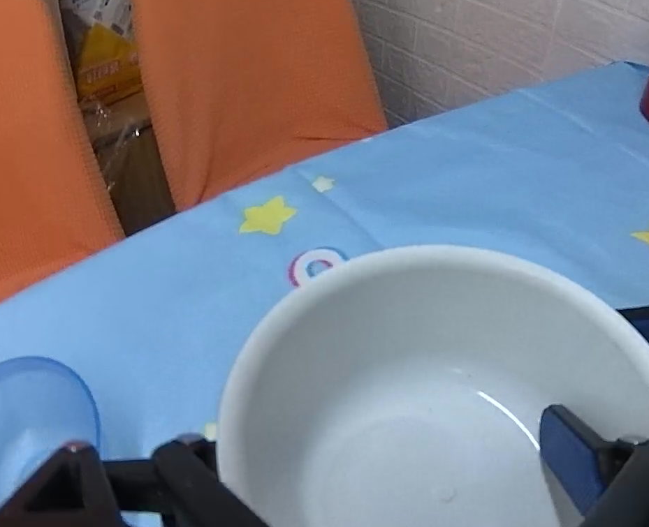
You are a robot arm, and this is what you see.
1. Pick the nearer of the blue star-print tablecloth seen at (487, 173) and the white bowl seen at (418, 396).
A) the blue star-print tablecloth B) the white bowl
B)
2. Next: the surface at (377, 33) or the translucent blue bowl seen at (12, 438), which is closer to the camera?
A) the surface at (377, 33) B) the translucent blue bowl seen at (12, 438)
B)
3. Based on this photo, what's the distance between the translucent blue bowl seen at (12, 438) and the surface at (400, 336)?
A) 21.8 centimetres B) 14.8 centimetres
A)
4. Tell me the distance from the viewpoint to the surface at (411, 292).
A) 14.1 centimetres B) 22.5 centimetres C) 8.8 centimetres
A)
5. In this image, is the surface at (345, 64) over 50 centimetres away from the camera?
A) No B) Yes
B)
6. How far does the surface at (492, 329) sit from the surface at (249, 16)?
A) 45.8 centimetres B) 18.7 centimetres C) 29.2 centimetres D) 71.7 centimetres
D)
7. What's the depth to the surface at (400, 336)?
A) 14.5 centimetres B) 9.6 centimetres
A)
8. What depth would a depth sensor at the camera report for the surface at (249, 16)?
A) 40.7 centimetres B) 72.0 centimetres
B)
